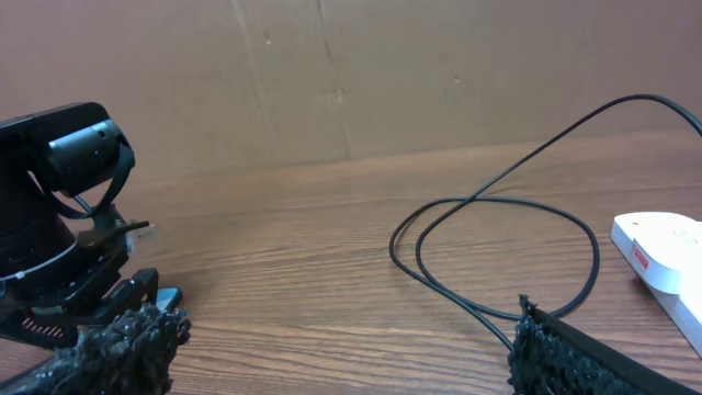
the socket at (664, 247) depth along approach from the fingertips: 155 mm.
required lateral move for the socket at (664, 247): Right.
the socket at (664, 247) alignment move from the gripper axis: Right by 237 mm, then down by 74 mm.
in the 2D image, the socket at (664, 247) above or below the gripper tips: Above.
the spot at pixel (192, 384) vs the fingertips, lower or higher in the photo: Lower.
